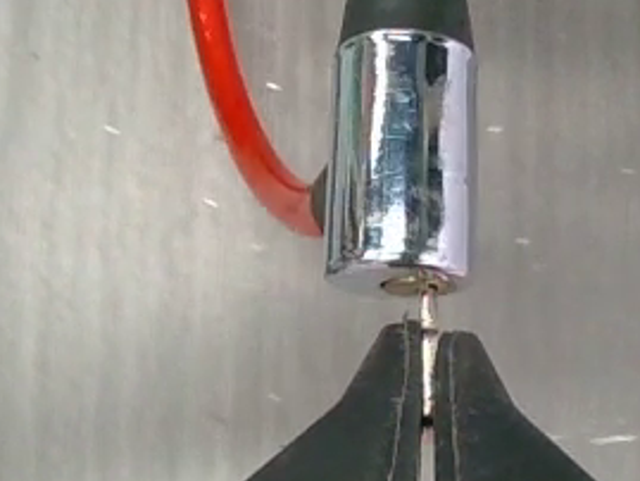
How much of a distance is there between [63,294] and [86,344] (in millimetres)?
20

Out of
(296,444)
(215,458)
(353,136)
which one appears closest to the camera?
(296,444)

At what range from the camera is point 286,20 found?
36.0 centimetres

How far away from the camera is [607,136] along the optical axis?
360mm

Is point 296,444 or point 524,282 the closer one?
point 296,444

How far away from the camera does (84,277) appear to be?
0.355 metres

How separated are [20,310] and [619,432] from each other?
0.755 ft

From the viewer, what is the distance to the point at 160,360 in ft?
1.162

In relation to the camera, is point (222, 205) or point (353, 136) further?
point (222, 205)

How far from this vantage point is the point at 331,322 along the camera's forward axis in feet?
1.167

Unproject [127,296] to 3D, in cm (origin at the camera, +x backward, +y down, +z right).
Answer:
(-35.5, 2.0, -6.9)

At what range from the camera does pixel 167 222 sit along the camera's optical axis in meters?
0.356

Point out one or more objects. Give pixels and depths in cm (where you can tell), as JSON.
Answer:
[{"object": "key", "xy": [424, 301]}, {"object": "chrome lock barrel", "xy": [398, 155], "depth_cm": 14.4}]

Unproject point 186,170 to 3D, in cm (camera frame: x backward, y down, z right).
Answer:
(-35.7, -2.6, -4.8)

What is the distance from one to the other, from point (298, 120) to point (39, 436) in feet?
0.488

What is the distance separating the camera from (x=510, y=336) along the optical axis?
35.7cm

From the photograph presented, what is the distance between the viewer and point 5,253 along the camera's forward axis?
1.164 ft
